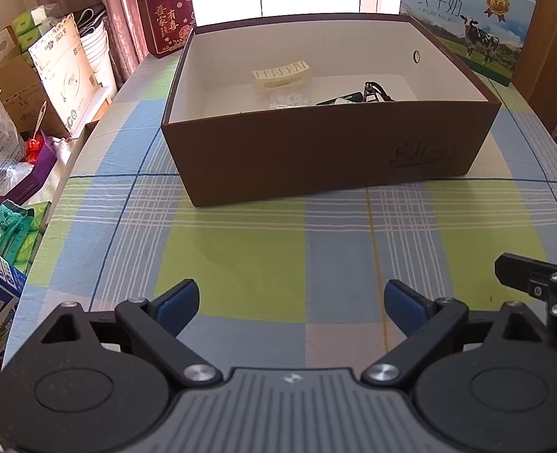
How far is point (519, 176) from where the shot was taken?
1.123 feet

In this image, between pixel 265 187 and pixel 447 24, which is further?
pixel 447 24

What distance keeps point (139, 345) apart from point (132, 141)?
41.3 cm

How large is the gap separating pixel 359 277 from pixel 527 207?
0.260 meters

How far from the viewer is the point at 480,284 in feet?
0.881

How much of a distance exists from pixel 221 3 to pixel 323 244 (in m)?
1.642

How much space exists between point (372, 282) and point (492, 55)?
0.532 metres

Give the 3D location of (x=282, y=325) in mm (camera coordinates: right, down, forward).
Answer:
(3, 88, 267)

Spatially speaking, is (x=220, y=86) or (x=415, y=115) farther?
(x=220, y=86)

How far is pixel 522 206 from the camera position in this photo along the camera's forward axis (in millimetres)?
316

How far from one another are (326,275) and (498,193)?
256mm

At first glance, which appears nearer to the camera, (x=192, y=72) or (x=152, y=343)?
(x=152, y=343)

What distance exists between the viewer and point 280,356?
251mm

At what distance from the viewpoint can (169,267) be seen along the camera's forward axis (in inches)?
11.99

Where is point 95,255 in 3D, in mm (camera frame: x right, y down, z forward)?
(-209, 36, 314)

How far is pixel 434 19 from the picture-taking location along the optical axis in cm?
46.8

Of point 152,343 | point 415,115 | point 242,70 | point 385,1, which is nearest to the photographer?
point 152,343

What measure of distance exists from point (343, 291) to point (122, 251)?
0.782 ft

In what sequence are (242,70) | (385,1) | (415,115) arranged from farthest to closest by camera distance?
1. (385,1)
2. (242,70)
3. (415,115)

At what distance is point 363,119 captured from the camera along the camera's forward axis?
0.849ft

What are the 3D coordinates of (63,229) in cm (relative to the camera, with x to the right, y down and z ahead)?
(-27.8, 0.8, 33.5)

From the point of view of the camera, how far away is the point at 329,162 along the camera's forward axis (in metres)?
0.303

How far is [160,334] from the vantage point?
0.254ft
